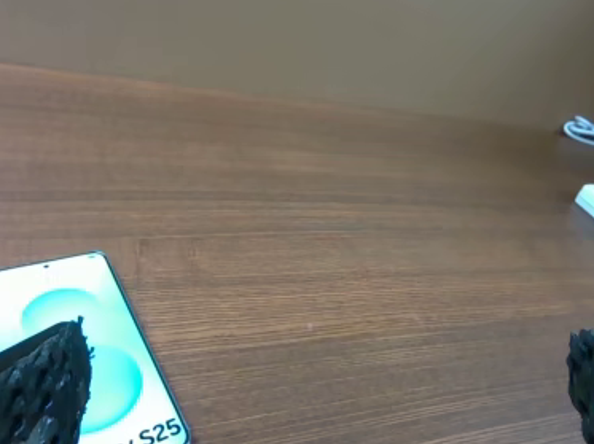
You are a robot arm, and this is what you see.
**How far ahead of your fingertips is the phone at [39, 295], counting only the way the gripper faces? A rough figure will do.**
6 inches

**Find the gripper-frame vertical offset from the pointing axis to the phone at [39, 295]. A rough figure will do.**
5 inches down

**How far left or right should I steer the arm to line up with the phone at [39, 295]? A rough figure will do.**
7 inches left

